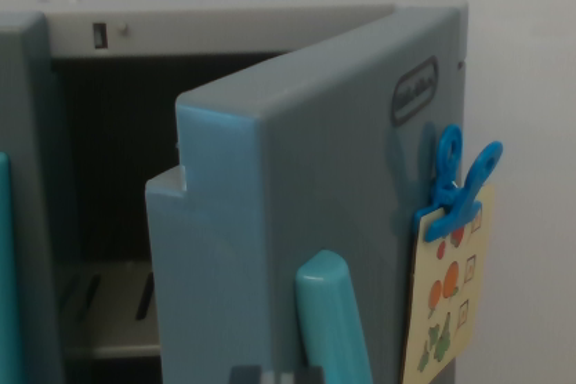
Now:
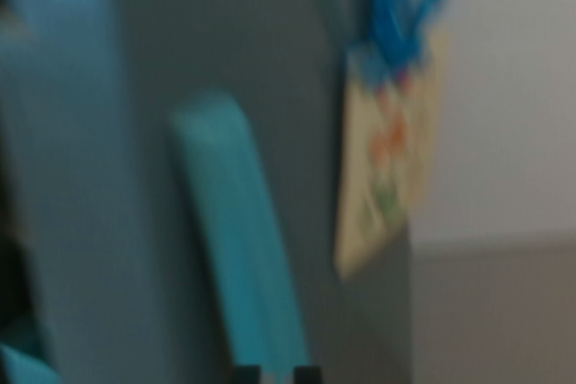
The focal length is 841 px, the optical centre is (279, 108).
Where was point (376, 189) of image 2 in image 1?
[433, 332]
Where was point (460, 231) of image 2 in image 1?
[489, 367]
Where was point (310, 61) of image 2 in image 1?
[388, 221]
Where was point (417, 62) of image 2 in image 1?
[471, 221]
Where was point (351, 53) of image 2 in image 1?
[420, 214]
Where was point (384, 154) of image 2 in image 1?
[441, 300]
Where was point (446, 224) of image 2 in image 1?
[476, 360]
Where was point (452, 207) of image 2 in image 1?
[481, 344]
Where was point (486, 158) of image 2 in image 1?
[515, 298]
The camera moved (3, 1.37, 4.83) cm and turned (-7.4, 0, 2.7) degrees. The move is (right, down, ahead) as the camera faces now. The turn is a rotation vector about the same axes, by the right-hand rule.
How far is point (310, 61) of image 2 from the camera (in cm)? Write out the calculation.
In image 1: (388, 221)
Lens distortion: small
Corrected for the turn = (388, 221) rotated by (7.4, 0, -2.7) degrees = (390, 107)
Parallax in x = 390 - 310 = 80 px
Pixels from centre = 390 - 279 = 111 px
Depth = (focal length × move right - pixels from centre × move ahead) / parallax = (841 × 3 - 111 × 4.83) / 80 = (2523 - 536.13) / 80 = 1986.87 / 80 = 24.8 cm
